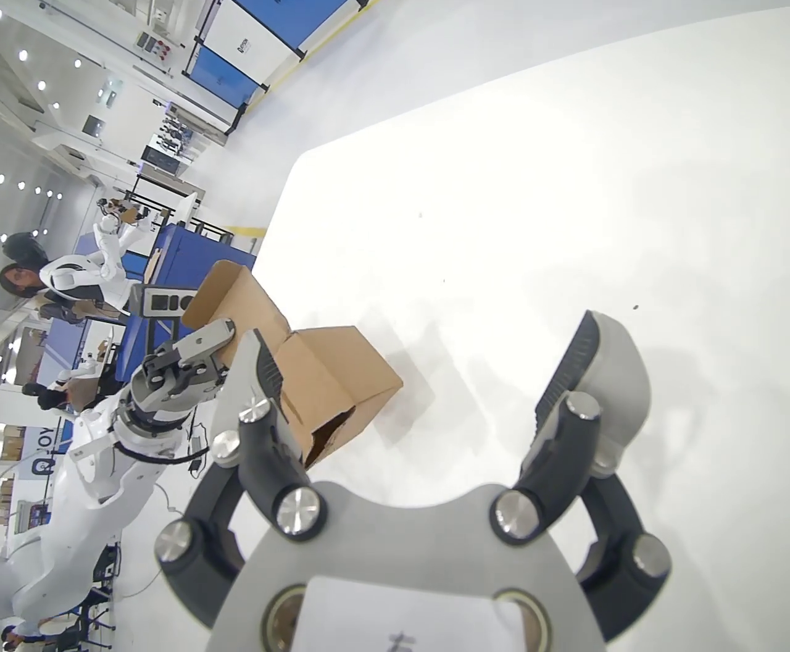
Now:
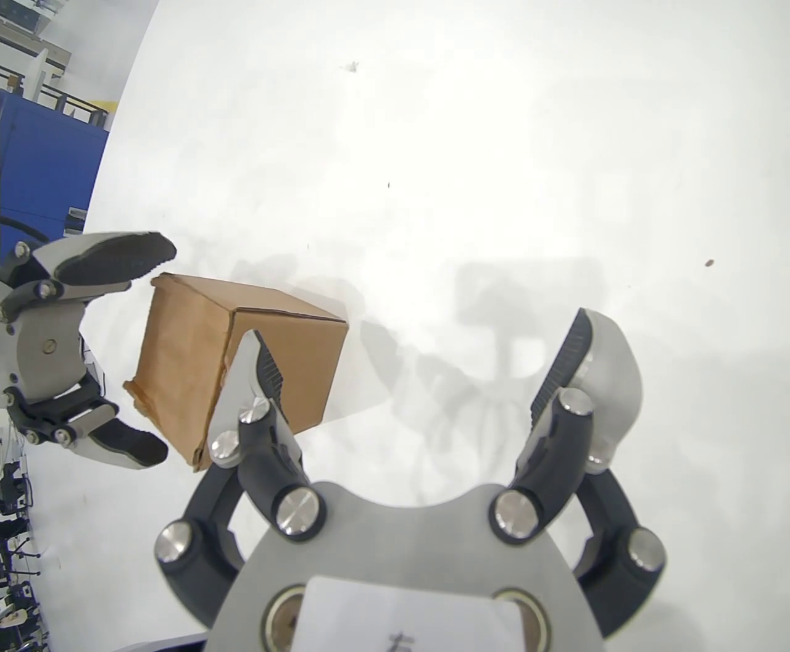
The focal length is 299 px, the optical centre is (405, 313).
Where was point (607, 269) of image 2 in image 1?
[572, 320]
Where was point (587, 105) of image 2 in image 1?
[551, 229]
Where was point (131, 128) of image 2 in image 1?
[273, 253]
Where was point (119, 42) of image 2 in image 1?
[243, 184]
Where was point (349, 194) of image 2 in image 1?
[419, 289]
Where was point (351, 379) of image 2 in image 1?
[423, 404]
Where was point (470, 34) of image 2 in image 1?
[484, 195]
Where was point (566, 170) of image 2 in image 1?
[543, 266]
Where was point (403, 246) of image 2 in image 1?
[453, 317]
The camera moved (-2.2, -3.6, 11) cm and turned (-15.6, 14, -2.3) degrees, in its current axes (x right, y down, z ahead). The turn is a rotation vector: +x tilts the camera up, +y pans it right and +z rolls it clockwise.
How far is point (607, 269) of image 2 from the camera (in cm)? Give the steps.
Same point in image 1: (572, 320)
Lens distortion: small
With the camera's turn undone = (572, 320) rotated by (15.6, -14, 2.3) degrees = (490, 245)
Parallax in x = 490 - 607 = -117 px
Pixels from centre = 490 - 405 = 85 px
Depth = (focal length * move right - pixels from centre * move ahead) / parallax = (299 * (-2.2) - 85 * 11) / (-117) = (-657.8 - 935) / (-117) = -1592.8 / (-117) = 13.6 cm
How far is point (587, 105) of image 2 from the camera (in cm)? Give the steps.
Same point in image 1: (551, 229)
Lens distortion: too large to triangulate
Depth by eye ≈ 14.4 cm
